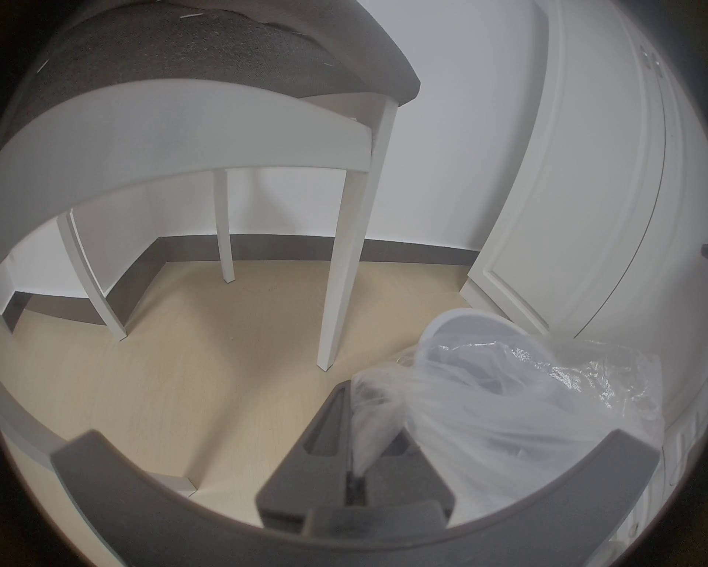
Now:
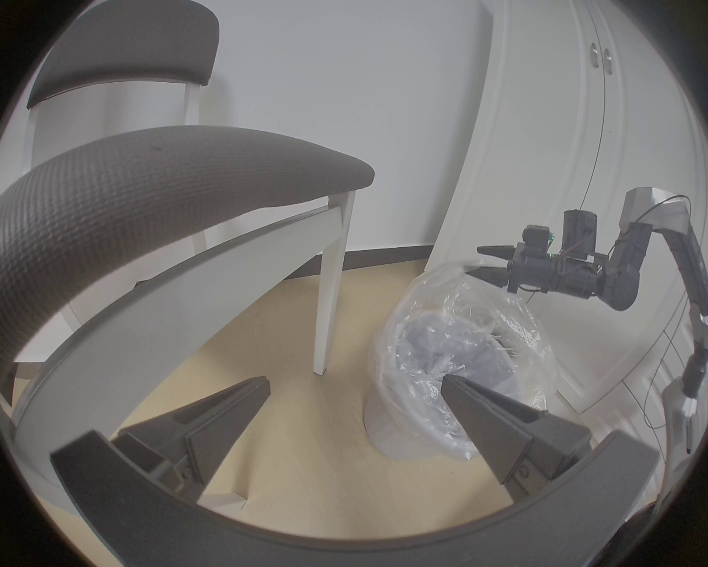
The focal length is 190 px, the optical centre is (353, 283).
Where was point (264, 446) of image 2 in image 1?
[234, 437]
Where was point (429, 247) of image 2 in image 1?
[475, 253]
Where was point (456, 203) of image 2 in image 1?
[512, 200]
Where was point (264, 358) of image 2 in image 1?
[266, 338]
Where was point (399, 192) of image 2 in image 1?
[449, 183]
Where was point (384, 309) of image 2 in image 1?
[416, 310]
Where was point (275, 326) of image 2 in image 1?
[287, 306]
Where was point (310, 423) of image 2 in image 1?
[296, 425]
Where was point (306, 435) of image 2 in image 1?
[288, 438]
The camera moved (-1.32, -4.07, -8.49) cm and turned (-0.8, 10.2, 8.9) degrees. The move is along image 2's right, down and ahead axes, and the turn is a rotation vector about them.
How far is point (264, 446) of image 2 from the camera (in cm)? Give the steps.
In image 1: (234, 437)
Lens distortion: too large to triangulate
Depth by eye ≈ 27.4 cm
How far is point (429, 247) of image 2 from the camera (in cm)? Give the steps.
In image 1: (475, 253)
Lens distortion: too large to triangulate
Depth by eye ≈ 106.1 cm
